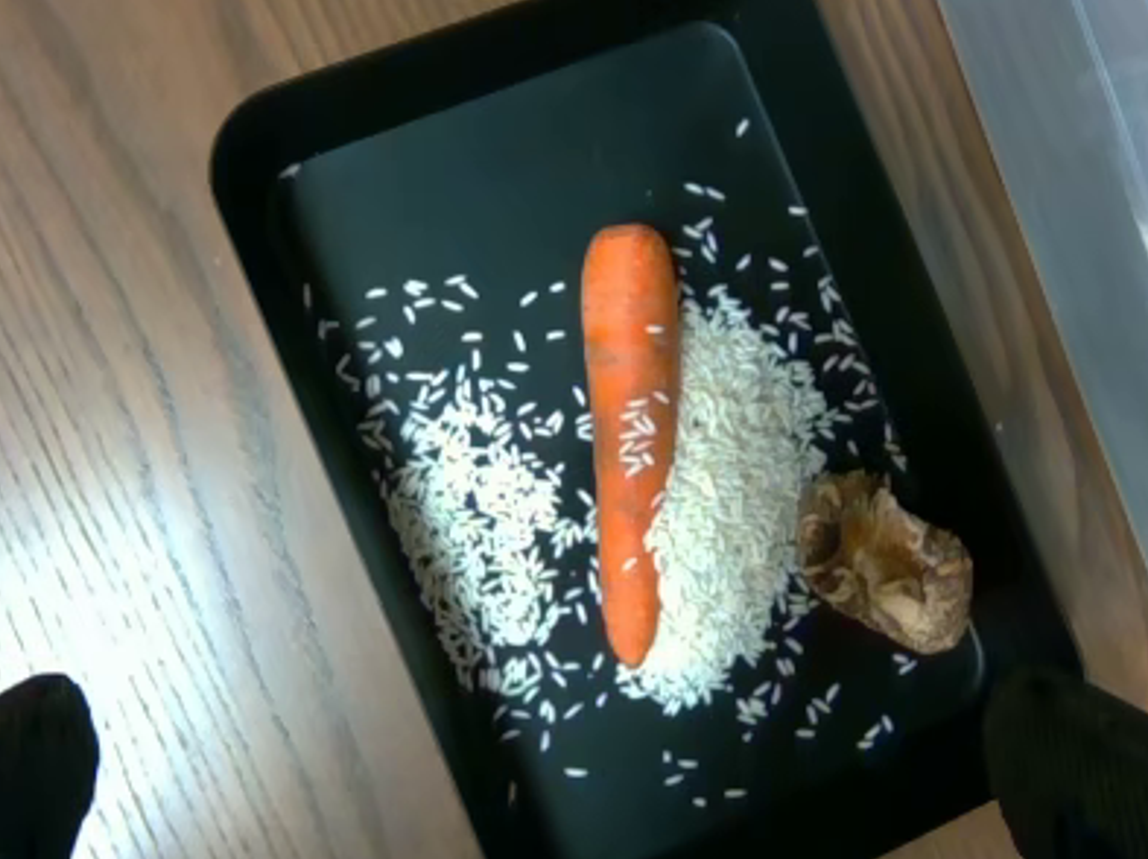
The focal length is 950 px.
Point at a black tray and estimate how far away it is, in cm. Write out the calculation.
Pixel: (436, 162)
Endpoints: (365, 560), (945, 325)
Apparent span = √((945 - 365)² + (560 - 325)²) = 626 px
Physical span ≈ 19.7 cm
Distance = focal length · physical span / apparent span = 950 · 19.7 / 626 = 29.9 cm
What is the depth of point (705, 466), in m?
0.303
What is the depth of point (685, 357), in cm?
30.9
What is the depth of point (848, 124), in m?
0.297
